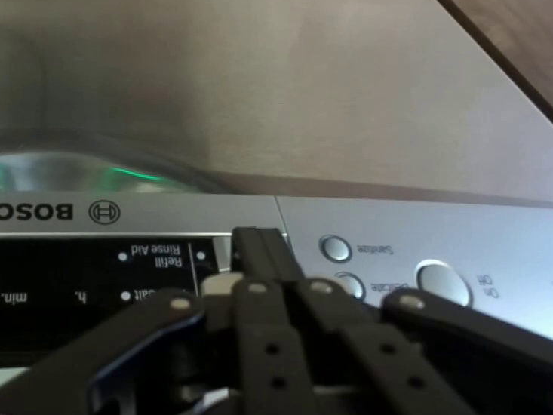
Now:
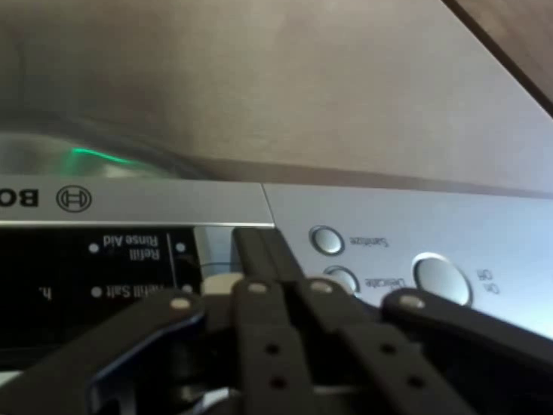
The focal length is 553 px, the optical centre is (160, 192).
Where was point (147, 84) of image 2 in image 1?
[168, 104]
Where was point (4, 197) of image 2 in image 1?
[43, 211]
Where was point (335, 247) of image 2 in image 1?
[343, 254]
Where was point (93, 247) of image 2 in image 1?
[122, 255]
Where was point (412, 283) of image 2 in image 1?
[414, 286]
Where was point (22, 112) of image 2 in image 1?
[54, 132]
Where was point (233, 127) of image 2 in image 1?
[249, 142]
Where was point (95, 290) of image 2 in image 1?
[124, 294]
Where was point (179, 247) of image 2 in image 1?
[200, 255]
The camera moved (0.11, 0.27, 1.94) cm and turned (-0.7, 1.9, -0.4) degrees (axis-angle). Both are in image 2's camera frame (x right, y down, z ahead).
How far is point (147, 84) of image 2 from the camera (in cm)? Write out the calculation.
Match in image 1: (168, 104)
Lens distortion: small
Corrected for the turn = (168, 104) rotated by (0.7, -1.9, 0.4) degrees = (150, 97)
Disparity in y = 97 − 84 = 13 px
Pixels from centre = 97 − 192 = -95 px
Depth = (focal length × move down − pixels from centre × move ahead) ÷ disparity = (553 × 0.27 − (-95) × 1.94) ÷ 13 = (149.31 − (-184.3)) ÷ 13 = 333.61 ÷ 13 = 25.7 cm
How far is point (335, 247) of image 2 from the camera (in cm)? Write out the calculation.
Match in image 1: (343, 254)
Lens distortion: small
Corrected for the turn = (343, 254) rotated by (0.7, -1.9, 0.4) degrees = (322, 248)
Disparity in x = 322 − 335 = -13 px
Pixels from centre = 322 − 160 = 162 px
Depth = (focal length × move right − pixels from centre × move ahead) ÷ disparity = (553 × 0.11 − 162 × 1.94) ÷ (-13) = (60.83 − 314.28) ÷ (-13) = -253.45 ÷ (-13) = 19.5 cm
